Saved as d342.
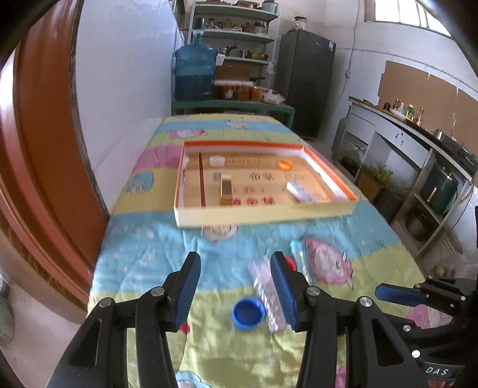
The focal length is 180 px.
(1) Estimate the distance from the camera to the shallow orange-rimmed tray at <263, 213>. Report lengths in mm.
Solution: 243 mm.
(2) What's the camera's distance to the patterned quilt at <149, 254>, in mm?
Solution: 198 mm.
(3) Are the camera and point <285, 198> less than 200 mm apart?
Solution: No.
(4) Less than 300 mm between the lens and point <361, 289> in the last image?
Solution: Yes.
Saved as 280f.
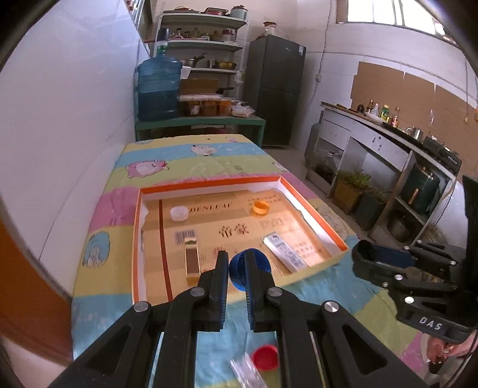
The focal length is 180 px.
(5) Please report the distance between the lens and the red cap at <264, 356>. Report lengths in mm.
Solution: 143 mm.
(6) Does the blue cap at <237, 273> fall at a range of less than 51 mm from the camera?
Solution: No.
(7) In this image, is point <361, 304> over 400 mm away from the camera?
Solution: No.
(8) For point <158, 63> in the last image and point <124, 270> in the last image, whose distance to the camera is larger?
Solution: Point <158, 63> in the last image.
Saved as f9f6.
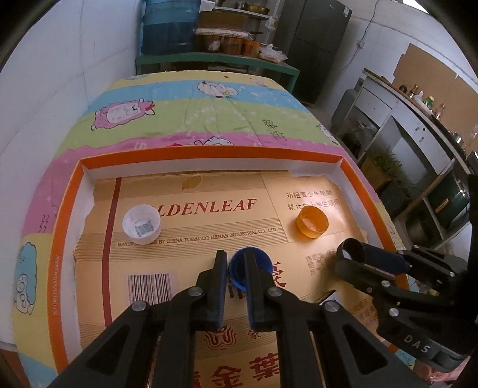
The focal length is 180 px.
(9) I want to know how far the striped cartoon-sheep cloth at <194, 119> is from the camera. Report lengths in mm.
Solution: 240 mm.
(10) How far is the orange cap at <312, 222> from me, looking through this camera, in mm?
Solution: 160 mm.
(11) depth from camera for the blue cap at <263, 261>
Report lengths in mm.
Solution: 125 mm.
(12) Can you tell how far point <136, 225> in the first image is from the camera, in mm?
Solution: 227 mm.
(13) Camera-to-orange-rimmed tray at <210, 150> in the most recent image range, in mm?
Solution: 161 mm.
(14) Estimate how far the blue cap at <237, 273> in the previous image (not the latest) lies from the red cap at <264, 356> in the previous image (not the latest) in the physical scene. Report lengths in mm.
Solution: 118 mm.
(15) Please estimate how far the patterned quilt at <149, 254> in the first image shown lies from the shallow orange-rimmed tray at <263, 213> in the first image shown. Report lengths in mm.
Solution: 155 mm.
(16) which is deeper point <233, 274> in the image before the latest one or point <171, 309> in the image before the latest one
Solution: Point <233, 274> in the image before the latest one.
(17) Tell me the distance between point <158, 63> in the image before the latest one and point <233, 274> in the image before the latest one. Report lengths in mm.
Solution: 1097 mm.
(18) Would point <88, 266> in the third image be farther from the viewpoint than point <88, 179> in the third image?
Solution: No.
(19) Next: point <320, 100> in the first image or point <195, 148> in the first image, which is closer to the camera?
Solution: Point <195, 148> in the first image.
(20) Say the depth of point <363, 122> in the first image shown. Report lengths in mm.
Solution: 1104 mm.
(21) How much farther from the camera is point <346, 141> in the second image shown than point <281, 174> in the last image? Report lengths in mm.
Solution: 953 mm.
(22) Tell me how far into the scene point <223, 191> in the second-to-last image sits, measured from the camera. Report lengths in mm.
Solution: 375 mm.
